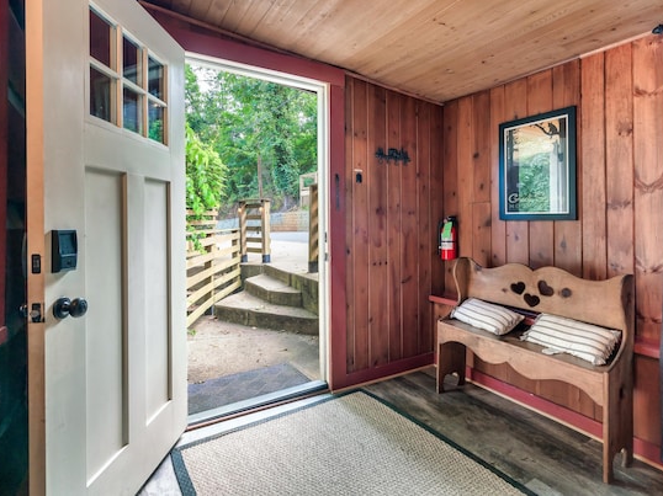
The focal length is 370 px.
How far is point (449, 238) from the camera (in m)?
2.94
